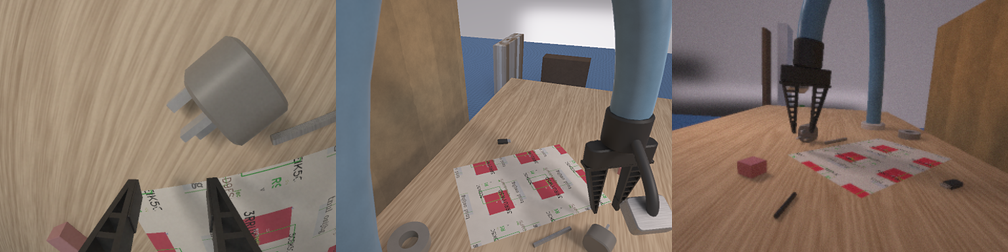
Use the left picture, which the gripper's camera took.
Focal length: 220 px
<question>Which ways, and how much each, should the gripper shift so its fingertips land on the sheet of paper?</question>
<answer>right: 96 mm; down: 59 mm; forward: 29 mm</answer>
<question>hmm, the block... left of my hand or right?</question>
<answer>left</answer>
<question>How far ahead of the fingertips is the block, measured along the gripper's pointing direction?</question>
<answer>13 mm</answer>
<question>how much further does the gripper need to advance to be level with the driver bit</question>
<answer>28 mm</answer>
<question>Can you confirm the driver bit lies to the right of the end effector? Yes or no?</question>
<answer>yes</answer>
